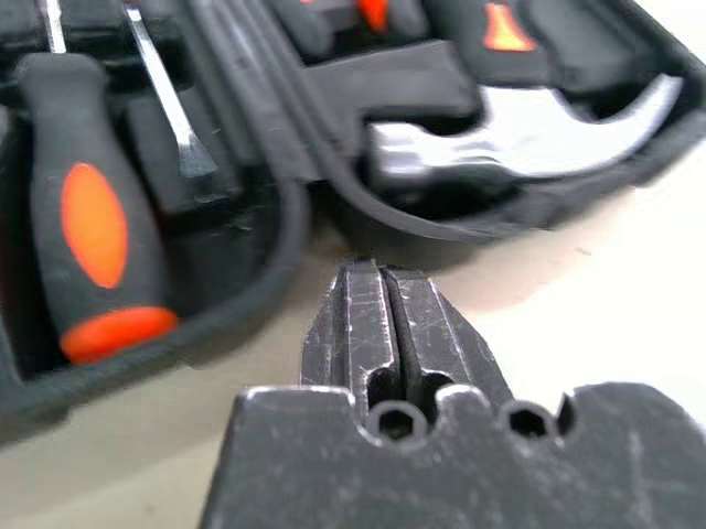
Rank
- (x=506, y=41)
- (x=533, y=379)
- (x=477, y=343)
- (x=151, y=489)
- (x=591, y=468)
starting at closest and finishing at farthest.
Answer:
(x=591, y=468)
(x=477, y=343)
(x=151, y=489)
(x=533, y=379)
(x=506, y=41)

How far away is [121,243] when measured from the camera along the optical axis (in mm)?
96

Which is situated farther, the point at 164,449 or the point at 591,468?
the point at 164,449

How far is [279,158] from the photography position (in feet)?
0.361

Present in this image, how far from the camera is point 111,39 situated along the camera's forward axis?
13.7 centimetres

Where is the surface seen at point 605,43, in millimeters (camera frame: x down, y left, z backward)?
(-76, -89, -153)

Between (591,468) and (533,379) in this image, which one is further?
(533,379)

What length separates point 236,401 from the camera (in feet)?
0.168

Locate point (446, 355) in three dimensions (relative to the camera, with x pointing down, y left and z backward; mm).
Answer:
(14, -14, -66)

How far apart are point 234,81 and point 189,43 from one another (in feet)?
0.081

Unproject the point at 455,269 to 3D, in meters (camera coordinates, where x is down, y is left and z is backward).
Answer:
(0.003, -0.031, -0.130)

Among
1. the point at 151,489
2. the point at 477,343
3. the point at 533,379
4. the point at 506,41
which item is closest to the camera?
the point at 477,343

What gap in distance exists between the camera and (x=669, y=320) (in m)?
0.128

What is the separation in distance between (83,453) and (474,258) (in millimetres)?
112

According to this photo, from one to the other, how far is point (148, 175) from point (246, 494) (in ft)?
0.319

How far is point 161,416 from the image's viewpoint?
0.102m

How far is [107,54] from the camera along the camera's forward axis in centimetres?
13.6

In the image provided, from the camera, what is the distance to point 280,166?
108 millimetres

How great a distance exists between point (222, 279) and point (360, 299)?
0.168 ft

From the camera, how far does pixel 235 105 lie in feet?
0.402

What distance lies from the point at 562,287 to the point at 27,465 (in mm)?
143

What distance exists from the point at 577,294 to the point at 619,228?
0.033 metres
